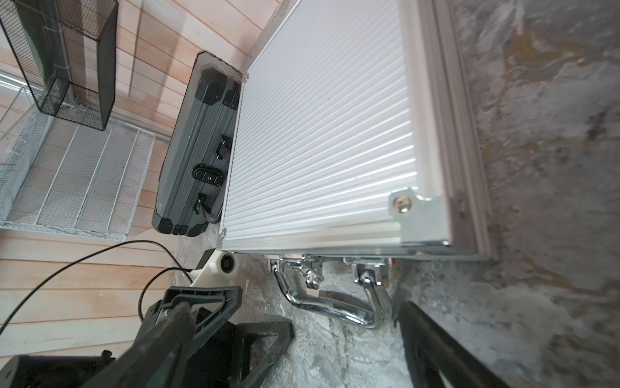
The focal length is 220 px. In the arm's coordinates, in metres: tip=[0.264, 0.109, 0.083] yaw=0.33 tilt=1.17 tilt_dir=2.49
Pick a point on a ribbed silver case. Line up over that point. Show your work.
Ribbed silver case: pixel (322, 134)
Where the gripper would land: (391, 309)
Gap right in the picture ≈ 0.008 m (measured in the arm's xy plane; from this camera angle, the point appears left of the landing spot)
Gap up in the picture ≈ 0.090 m
Picture right, in the arm's axes = (cos(yaw), sin(yaw)) = (cos(0.33), sin(0.33)) = (0.946, 0.324)
Picture up, in the arm's axes = (-sin(yaw), cos(yaw)) = (-0.324, 0.946)
Move = gap right × picture right + gap up × picture up = 0.008 × (0.946, 0.324) + 0.090 × (-0.324, 0.946) = (-0.022, 0.088) m
Goal = tip + move = (0.264, 0.109) + (-0.022, 0.088) = (0.242, 0.197) m
Length of the move = √((-0.022)² + 0.088²) = 0.091 m
Lined up to begin with (within 0.02 m)? 0.091 ≥ 0.02, so no
